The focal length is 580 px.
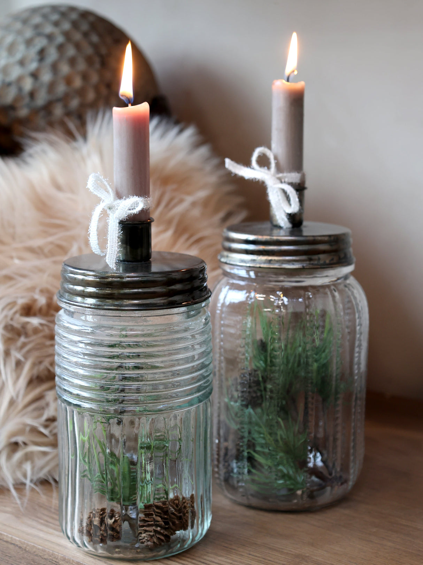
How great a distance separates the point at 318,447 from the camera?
536mm

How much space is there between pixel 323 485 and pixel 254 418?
0.09 metres

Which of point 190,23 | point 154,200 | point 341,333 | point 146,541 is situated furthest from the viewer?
point 190,23

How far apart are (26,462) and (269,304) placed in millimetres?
285

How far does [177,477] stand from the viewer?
46 centimetres

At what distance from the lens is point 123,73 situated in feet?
1.47

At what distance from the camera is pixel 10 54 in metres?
0.79

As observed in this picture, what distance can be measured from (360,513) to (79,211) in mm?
430

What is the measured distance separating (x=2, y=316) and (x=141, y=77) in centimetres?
40

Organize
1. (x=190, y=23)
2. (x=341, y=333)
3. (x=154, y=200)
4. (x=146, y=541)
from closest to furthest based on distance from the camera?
(x=146, y=541) < (x=341, y=333) < (x=154, y=200) < (x=190, y=23)

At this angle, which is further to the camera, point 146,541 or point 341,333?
point 341,333

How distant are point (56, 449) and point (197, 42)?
0.61 meters

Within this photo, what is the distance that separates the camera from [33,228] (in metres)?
0.65

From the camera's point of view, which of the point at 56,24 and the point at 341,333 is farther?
the point at 56,24

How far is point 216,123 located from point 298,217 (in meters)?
0.38

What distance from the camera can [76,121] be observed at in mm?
792

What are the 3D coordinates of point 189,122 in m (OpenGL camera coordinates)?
(-0.03, 0.25, -0.90)

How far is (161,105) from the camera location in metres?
0.84

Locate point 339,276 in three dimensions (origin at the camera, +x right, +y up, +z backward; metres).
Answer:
(0.12, 0.01, -0.54)

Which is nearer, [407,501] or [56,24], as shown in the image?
[407,501]

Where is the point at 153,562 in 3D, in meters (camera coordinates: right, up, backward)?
(-0.05, -0.22, -0.45)

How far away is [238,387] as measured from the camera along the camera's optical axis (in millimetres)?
546

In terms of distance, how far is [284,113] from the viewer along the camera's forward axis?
544 mm
